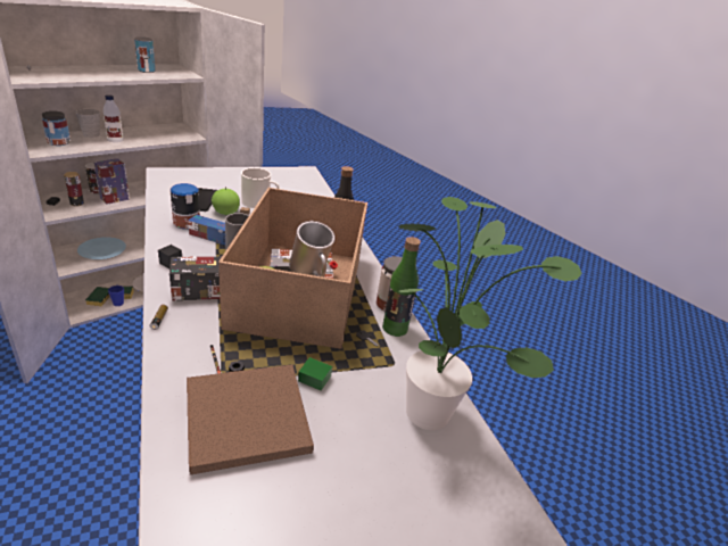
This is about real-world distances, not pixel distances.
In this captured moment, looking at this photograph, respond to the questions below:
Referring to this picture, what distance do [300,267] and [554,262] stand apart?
54.9 centimetres

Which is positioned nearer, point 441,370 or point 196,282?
point 441,370

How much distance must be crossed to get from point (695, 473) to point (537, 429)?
24.28 inches

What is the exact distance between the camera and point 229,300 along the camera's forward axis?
1.020 m

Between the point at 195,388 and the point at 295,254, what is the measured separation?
35.1 cm

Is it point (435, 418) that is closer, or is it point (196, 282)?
point (435, 418)

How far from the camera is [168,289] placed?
45.57 inches

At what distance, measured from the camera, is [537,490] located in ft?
5.931

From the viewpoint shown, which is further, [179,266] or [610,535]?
[610,535]

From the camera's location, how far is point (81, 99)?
2015 millimetres

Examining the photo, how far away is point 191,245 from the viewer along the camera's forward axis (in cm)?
133.1

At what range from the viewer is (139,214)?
2.407 m

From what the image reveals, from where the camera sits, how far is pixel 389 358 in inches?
41.44

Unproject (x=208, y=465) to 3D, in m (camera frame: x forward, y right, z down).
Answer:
(0.772, -0.240, 0.299)

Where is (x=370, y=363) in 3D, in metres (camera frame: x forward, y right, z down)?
(1.033, 0.013, 0.188)

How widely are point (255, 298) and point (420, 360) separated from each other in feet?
1.166

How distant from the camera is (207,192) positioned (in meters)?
1.588

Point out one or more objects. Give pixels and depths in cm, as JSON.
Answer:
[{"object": "box", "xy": [245, 419], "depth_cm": 84.9}, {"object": "bottle", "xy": [402, 300], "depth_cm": 106.5}, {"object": "mug", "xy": [311, 255], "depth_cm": 106.4}, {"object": "can", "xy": [184, 204], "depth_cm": 135.1}]
